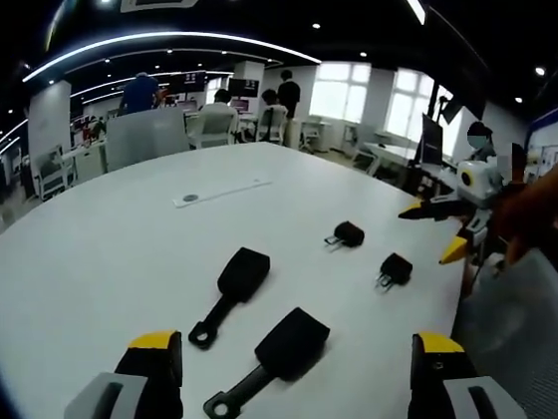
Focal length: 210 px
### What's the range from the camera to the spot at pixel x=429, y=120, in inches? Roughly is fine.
27 in

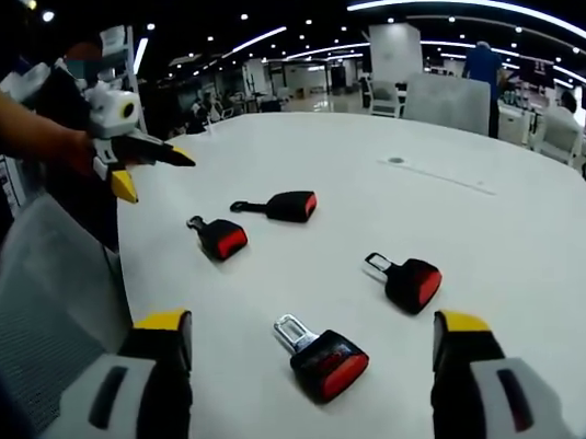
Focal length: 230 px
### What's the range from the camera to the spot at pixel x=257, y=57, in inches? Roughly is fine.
210 in

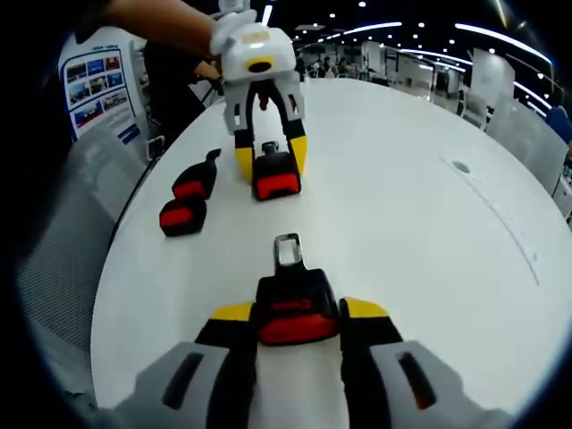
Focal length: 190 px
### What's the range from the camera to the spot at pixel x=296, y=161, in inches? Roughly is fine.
9 in

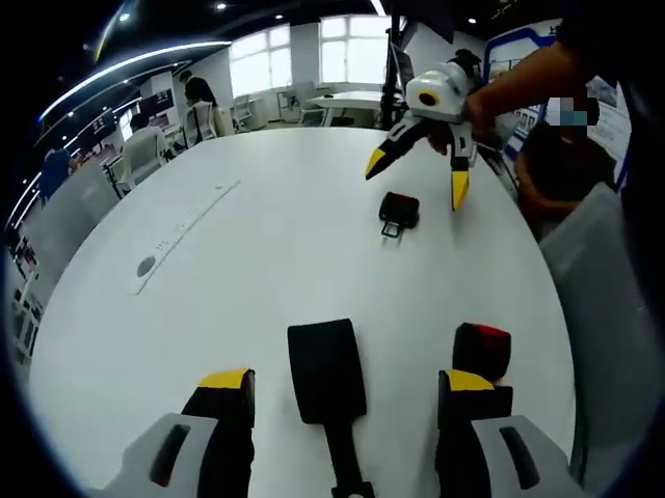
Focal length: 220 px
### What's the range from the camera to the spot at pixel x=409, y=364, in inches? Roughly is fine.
6 in

